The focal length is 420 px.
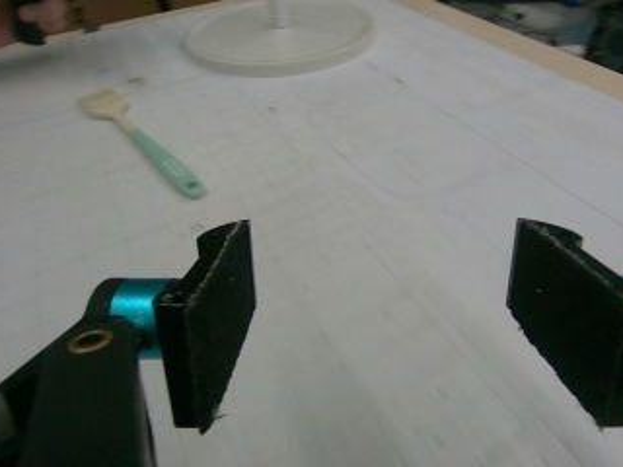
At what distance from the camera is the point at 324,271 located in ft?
0.738

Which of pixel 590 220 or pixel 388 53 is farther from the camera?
pixel 388 53

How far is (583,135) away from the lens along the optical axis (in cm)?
29.6

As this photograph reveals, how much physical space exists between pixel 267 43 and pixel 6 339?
35.0cm

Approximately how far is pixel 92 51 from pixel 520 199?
0.479m

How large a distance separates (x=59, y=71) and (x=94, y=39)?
3.44 inches

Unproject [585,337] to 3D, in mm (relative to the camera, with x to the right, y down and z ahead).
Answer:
(50, 19, 74)

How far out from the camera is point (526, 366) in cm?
17.6

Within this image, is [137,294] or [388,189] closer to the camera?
[137,294]

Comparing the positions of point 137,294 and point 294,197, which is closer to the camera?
point 137,294

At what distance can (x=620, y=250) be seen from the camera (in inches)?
8.52

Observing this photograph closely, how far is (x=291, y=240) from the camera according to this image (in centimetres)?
24.4

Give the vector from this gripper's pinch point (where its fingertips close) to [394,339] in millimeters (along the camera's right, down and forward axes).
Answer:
(22, 42, 80)

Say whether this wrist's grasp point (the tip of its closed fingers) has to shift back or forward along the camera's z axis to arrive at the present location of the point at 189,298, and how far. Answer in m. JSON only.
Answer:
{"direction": "back", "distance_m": 0.041}

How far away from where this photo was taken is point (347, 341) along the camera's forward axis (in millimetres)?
193

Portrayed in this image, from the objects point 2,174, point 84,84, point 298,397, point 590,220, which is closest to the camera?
point 298,397

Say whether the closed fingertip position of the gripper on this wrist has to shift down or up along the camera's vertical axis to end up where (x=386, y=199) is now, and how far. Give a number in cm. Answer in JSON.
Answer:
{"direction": "up", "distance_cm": 2.8}

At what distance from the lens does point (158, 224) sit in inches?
10.37

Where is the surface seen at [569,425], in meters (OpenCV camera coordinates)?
(0.100, 0.075, 0.157)

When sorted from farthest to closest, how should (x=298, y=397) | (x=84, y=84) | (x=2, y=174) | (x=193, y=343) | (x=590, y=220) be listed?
(x=84, y=84) → (x=2, y=174) → (x=590, y=220) → (x=298, y=397) → (x=193, y=343)

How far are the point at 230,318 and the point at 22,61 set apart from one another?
1.754 feet

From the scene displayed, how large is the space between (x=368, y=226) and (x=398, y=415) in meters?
0.110

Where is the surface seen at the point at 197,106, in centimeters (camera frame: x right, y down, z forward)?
(-9.8, -11.0, 37.2)

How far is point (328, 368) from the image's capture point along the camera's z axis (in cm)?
18.5

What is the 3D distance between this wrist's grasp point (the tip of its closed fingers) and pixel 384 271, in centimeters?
11.3

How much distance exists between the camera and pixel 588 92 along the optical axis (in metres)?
0.339

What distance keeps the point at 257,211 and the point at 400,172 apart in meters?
0.098
